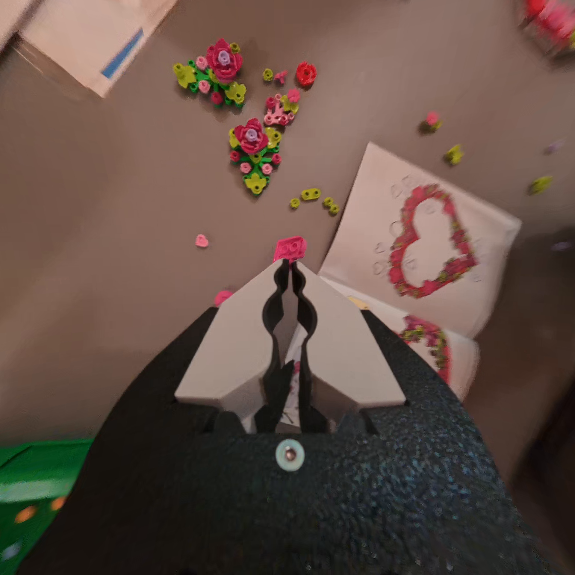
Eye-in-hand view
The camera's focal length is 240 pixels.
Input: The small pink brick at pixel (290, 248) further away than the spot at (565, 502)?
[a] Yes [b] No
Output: b
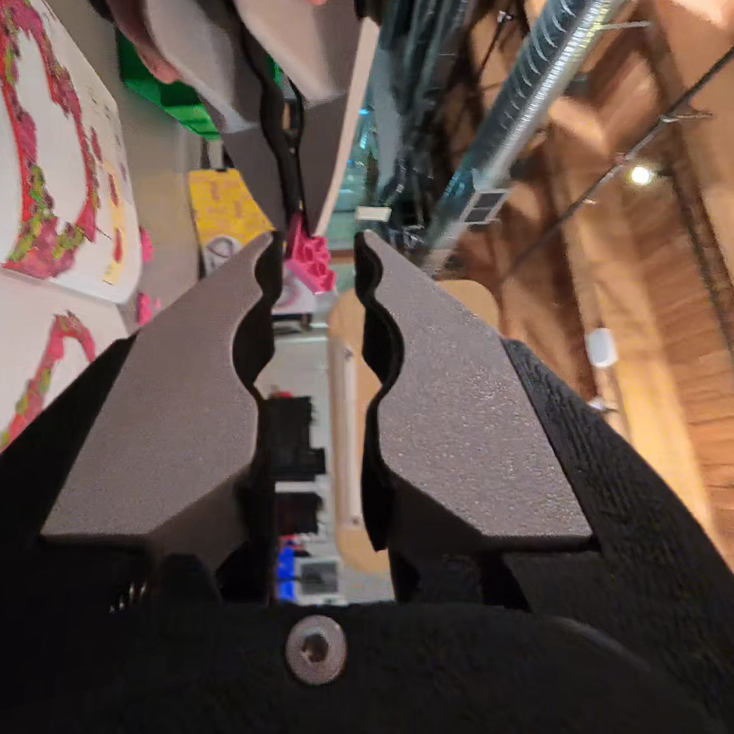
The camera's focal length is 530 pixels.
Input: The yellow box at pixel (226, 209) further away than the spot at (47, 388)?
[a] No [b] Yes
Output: b
